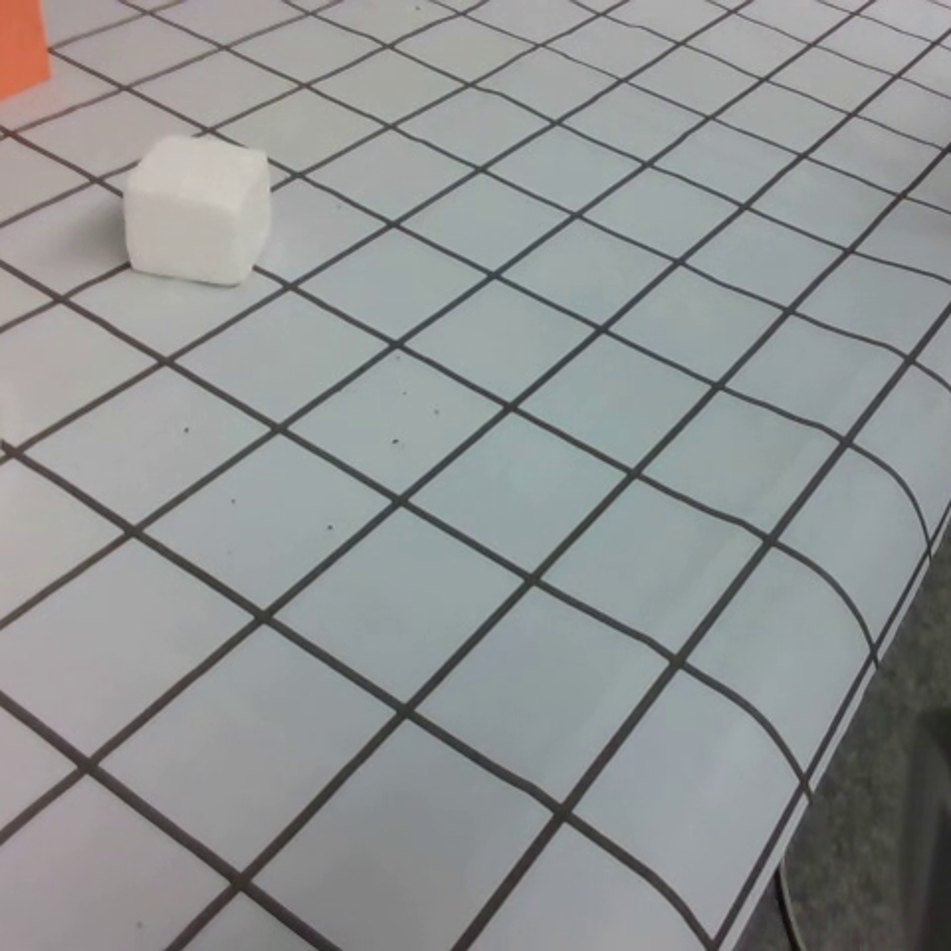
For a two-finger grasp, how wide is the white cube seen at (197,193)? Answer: Just about 0.043 metres.
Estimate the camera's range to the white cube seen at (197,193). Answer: Its depth is about 0.347 metres.
